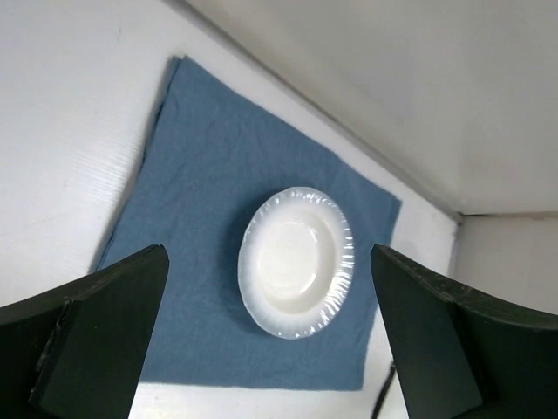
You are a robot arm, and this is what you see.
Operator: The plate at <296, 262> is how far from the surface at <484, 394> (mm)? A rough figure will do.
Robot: 434 mm
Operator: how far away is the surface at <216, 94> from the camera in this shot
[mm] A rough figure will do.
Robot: 427 mm
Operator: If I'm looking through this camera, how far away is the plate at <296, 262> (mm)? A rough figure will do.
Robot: 502 mm
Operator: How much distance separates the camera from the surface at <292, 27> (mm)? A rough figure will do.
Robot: 422 mm
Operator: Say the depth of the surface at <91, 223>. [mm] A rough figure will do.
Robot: 349 mm
